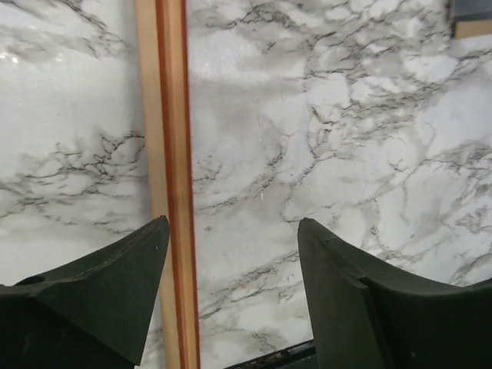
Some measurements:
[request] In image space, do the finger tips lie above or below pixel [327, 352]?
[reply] above
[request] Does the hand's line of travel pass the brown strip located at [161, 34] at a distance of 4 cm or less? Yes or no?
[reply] no
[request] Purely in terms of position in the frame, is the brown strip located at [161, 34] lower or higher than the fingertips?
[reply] higher
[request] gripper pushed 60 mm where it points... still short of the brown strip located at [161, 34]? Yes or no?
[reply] yes
